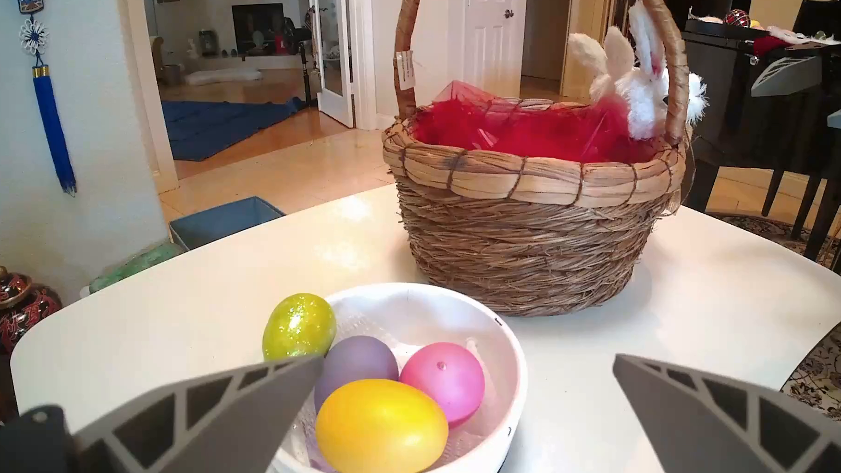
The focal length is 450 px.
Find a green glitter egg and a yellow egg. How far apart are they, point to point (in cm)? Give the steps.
Green glitter egg: pixel (298, 325), depth ~ 21.3 cm
Yellow egg: pixel (381, 427), depth ~ 16.9 cm
Offset across the image ~ 5.8 cm
Depth offset = 21.3 - 16.9 = 4.4 cm
Distance = sqrt(offset across the image**2 + depth offset**2) = sqrt(5.8**2 + 4.4**2) = 7.3 cm
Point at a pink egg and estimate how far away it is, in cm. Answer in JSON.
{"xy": [442, 382], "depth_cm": 20.0}
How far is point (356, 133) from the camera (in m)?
3.533
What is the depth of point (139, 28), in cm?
208.4
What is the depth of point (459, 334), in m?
0.274
